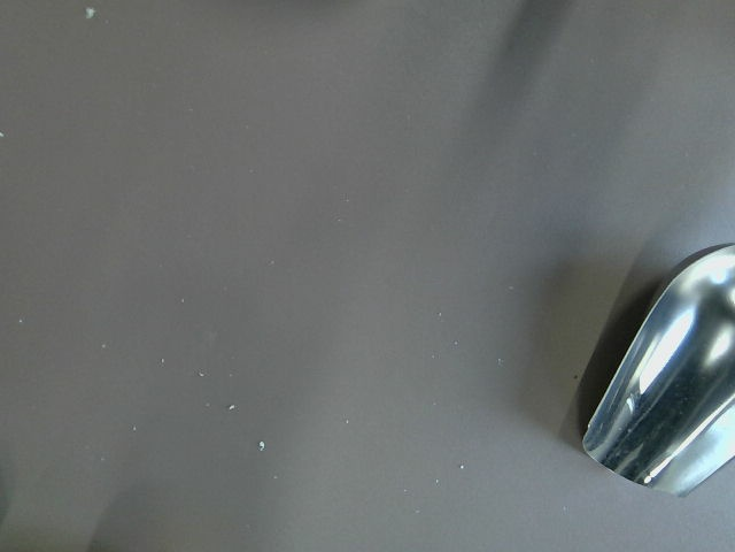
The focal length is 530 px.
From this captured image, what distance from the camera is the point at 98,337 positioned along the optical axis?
0.292m

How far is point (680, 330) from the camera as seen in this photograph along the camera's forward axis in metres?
0.289

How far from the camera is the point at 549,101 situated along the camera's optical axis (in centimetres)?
30.7

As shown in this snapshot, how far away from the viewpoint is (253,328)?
0.976 feet

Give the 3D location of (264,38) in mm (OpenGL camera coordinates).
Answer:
(-59, 132, -298)

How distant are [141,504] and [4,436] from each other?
0.084 m

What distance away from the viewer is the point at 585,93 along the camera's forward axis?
0.309m

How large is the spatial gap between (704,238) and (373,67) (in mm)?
218

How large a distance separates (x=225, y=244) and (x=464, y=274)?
13.6 centimetres

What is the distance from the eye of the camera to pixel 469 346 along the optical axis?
30.4 centimetres

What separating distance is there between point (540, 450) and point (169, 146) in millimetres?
272

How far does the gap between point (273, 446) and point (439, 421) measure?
0.095m

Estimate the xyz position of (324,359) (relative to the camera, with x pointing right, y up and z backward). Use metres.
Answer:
(-0.025, -0.048, -0.300)

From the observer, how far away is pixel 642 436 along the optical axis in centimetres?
29.5

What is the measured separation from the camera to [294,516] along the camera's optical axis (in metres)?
0.299

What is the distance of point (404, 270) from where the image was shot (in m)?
0.302

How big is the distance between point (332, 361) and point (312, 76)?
16.1 centimetres

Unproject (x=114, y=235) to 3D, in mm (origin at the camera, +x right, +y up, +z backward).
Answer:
(-141, 22, -293)
